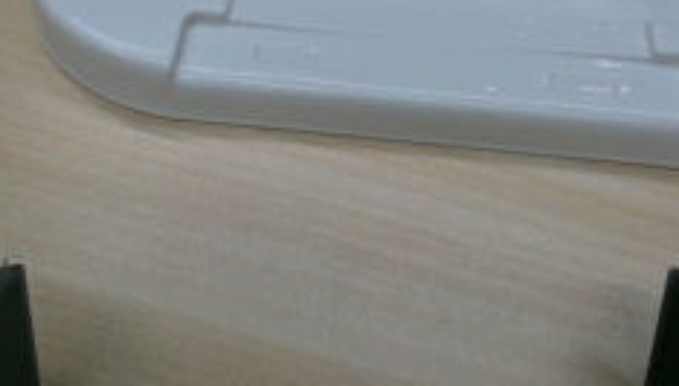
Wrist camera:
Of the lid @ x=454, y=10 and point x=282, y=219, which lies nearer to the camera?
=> point x=282, y=219
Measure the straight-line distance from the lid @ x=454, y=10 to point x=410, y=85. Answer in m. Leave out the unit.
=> 0.027
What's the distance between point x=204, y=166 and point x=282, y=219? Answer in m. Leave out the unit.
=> 0.018
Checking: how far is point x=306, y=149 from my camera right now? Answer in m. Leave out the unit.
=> 0.120
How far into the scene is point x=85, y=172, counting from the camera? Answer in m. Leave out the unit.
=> 0.114
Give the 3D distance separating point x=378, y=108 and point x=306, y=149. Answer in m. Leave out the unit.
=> 0.015
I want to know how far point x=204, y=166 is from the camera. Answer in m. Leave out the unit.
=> 0.116
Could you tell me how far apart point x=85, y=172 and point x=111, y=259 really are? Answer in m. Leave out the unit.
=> 0.019
